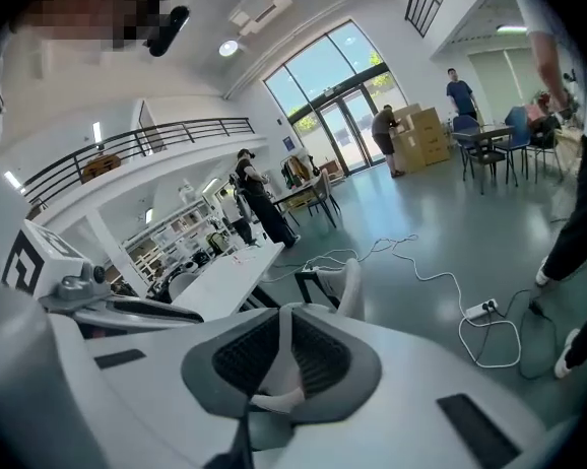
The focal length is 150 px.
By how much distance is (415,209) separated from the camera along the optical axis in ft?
5.399

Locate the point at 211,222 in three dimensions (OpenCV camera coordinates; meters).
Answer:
(-1.914, -0.273, 3.306)

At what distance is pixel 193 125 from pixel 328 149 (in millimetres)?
4290

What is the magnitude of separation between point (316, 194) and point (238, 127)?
4.436 metres

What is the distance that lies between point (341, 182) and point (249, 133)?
381.0cm

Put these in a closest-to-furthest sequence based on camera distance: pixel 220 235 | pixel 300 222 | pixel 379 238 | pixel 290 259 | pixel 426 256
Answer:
pixel 426 256 < pixel 379 238 < pixel 290 259 < pixel 220 235 < pixel 300 222

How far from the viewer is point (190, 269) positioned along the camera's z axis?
108.74 inches

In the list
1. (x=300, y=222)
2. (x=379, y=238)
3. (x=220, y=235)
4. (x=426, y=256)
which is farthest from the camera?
(x=300, y=222)

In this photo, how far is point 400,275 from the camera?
1064mm

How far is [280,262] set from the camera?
89.13 inches

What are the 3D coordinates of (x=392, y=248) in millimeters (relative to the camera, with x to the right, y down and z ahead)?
(966, 135, 1362)

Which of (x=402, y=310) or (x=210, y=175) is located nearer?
(x=402, y=310)

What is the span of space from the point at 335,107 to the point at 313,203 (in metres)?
3.973

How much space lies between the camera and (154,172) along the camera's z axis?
92.61 inches

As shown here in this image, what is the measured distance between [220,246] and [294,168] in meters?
3.575

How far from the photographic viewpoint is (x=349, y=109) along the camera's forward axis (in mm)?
3841

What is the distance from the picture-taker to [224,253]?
274.3cm

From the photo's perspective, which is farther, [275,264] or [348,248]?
[275,264]

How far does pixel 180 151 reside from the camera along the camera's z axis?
9.069 ft

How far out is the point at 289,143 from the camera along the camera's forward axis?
4934mm

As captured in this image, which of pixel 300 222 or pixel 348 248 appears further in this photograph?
pixel 300 222

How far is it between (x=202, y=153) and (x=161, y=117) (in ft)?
5.500

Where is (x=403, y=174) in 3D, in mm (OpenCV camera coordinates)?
(2344, -1263, 2757)
